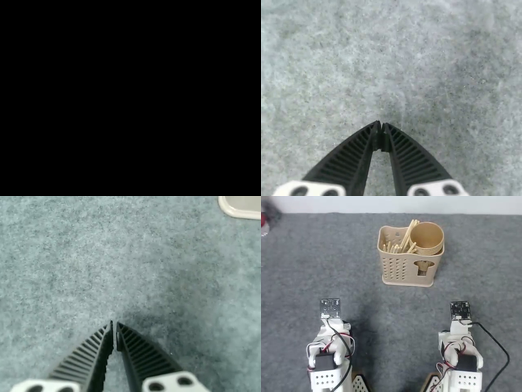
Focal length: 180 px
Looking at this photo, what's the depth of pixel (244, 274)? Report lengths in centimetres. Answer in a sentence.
From the lens, pixel (244, 274) is about 16.7 cm away.
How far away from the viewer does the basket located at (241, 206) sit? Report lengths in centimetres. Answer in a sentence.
The distance between the lens and the basket located at (241, 206) is 18.4 cm.
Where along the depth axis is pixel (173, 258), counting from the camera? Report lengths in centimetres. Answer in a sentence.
Pixel (173, 258) sits 17.3 cm from the camera.
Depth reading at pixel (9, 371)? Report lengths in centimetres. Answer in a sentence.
Pixel (9, 371) sits 14.9 cm from the camera.
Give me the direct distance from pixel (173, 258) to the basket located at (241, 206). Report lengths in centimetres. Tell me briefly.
Straight-line distance, pixel (173, 258) to the basket located at (241, 206): 8.9 cm.
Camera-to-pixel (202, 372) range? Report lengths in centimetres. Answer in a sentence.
The distance from the camera to pixel (202, 372) is 14.5 cm.
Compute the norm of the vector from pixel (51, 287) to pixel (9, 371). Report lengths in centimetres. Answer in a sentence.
The distance separating pixel (51, 287) and pixel (9, 371) is roughly 7.5 cm.
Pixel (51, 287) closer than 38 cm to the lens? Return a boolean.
true
